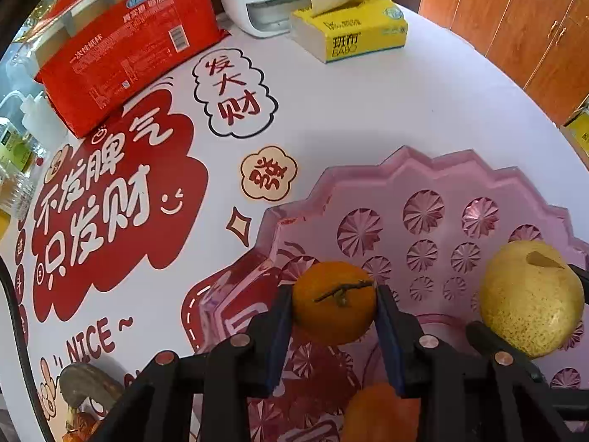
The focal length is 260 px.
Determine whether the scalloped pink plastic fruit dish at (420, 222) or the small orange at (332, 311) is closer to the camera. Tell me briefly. That's the small orange.
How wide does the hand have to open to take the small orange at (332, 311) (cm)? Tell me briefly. The small orange at (332, 311): about 3 centimetres.
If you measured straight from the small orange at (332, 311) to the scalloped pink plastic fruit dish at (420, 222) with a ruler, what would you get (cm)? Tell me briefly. Roughly 9 centimetres.
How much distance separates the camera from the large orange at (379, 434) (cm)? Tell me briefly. Estimated at 9 centimetres.
